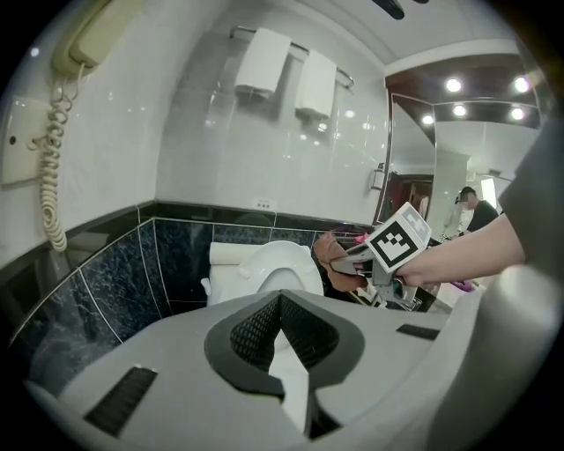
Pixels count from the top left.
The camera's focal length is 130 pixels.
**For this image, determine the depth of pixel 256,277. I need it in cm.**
~31.7 cm

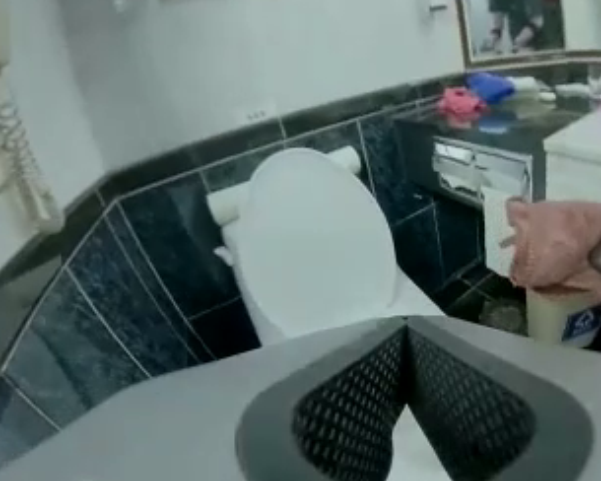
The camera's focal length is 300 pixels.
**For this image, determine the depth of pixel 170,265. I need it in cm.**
~87.1 cm

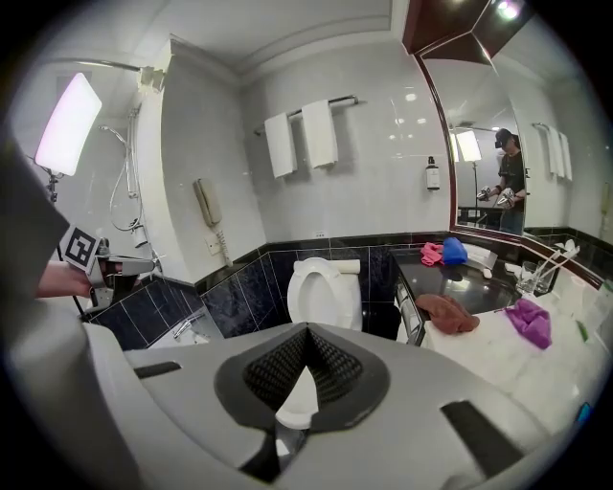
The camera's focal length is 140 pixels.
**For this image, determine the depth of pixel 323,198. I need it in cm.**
~78.9 cm

